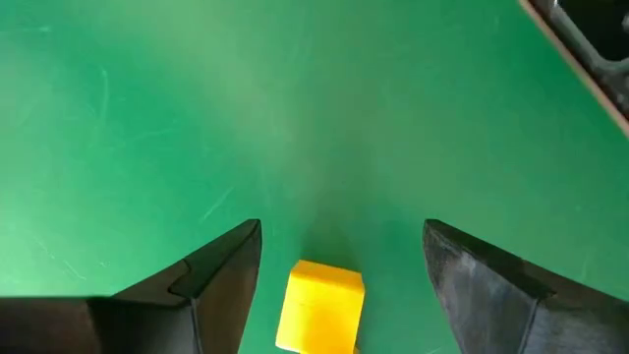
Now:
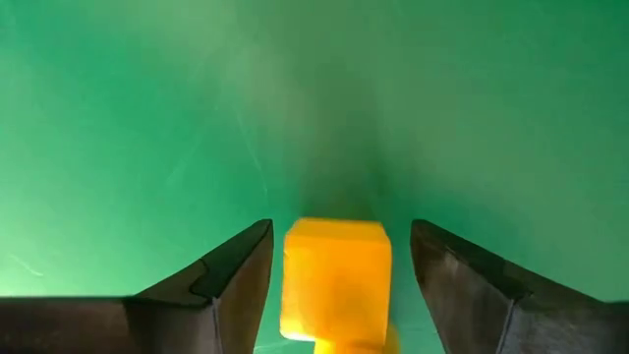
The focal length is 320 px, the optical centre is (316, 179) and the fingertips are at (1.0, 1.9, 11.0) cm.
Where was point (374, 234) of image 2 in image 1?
[354, 279]
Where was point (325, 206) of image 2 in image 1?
[321, 256]
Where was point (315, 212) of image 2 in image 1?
[313, 258]
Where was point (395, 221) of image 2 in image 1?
[372, 271]
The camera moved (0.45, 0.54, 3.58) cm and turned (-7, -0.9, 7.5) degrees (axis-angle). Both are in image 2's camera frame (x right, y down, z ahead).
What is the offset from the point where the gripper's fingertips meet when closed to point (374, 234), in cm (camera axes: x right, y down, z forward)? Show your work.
In image 1: (354, 279)
Lens distortion: small
Without the rotation = (354, 279) rotated by (7, 0.9, -7.5) degrees = (368, 232)
Shift in x = 368 - 374 = -6 px, too small to triangulate
Depth: about 9.1 cm
Right of the camera = (x - centre x) * depth / focal length = (374 - 316) * 9.1 / 320 = 1.6 cm
Down from the camera = (y - centre y) * depth / focal length = (234 - 179) * 9.1 / 320 = 1.6 cm
Offset = (right, down, depth) - fingertips = (1.6, 1.6, 9.1) - (1.0, 1.9, 11.0) = (0.6, -0.3, -1.9) cm
Would closing now pinch that exact spot? yes
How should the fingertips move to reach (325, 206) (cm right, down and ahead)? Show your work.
In image 1: (321, 256)
Lens distortion: small
Without the rotation = (321, 256) rotated by (7, 0.9, -7.5) degrees = (333, 214)
Shift in x = 333 - 325 = 8 px, too small to triangulate
Depth: about 11.2 cm
Right of the camera = (x - centre x) * depth / focal length = (325 - 316) * 11.2 / 320 = 0.3 cm
Down from the camera = (y - centre y) * depth / focal length = (206 - 179) * 11.2 / 320 = 0.9 cm
Offset = (right, down, depth) - fingertips = (0.3, 0.9, 11.2) - (1.0, 1.9, 11.0) = (-0.7, -1.0, 0.2) cm
Would closing now pinch that exact spot? maybe
